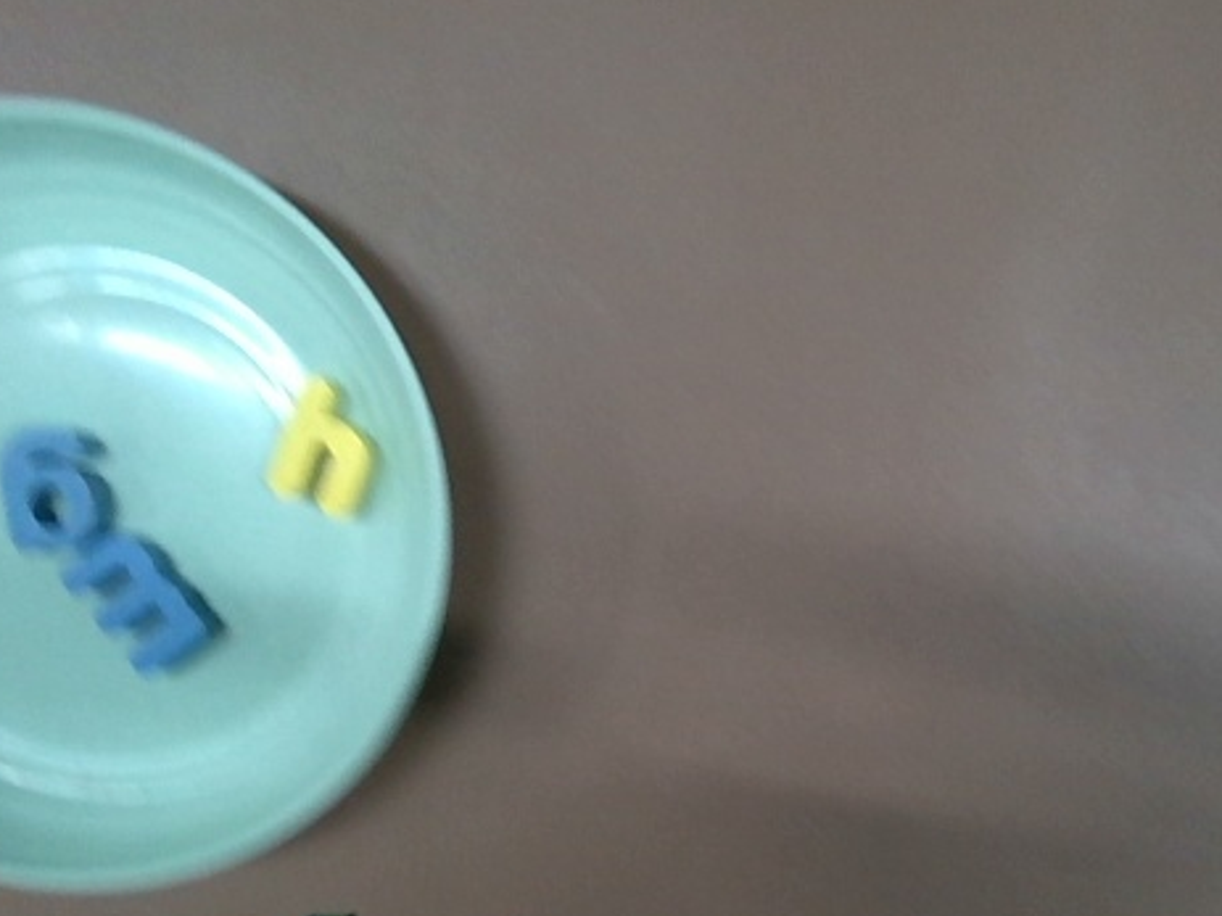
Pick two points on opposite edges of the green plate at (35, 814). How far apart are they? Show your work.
Physical size ≈ 19.4 cm
Opposite edges: (163, 130), (163, 885)
Apparent size = 885 - 130 = 755 px
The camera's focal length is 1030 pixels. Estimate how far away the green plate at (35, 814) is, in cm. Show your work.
Depth = focal length * physical size / apparent size = 1030 * 19.4 / 755 = 26.5 cm
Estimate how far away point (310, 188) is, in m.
0.276
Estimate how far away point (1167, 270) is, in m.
0.292
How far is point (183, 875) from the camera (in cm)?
27.4
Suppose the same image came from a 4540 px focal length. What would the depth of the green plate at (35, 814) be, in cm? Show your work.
Depth = focal length * physical size / apparent size = 4540 * 19.4 / 755 = 116.7 cm
